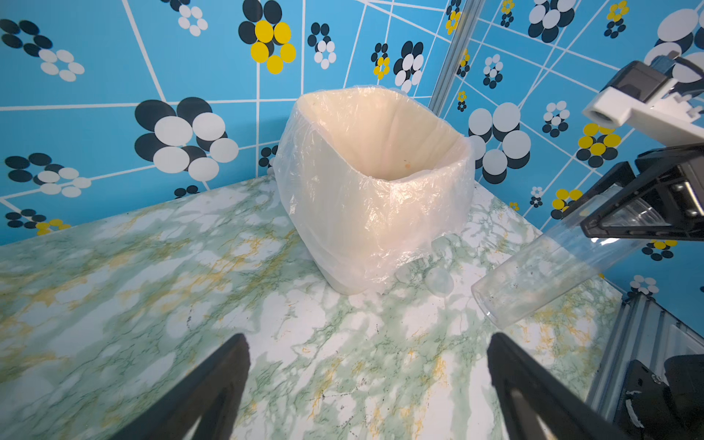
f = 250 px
Determine the additional camera distance of the point at [91, 261] over the beige plastic-lined bin @ [380, 213].
0.139 m
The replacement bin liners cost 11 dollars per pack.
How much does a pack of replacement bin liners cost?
11 dollars
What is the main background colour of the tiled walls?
The tiled walls are mainly blue.
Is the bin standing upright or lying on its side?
The bin is standing upright.
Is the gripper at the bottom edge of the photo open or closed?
It is open.
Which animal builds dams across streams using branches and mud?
The beaver
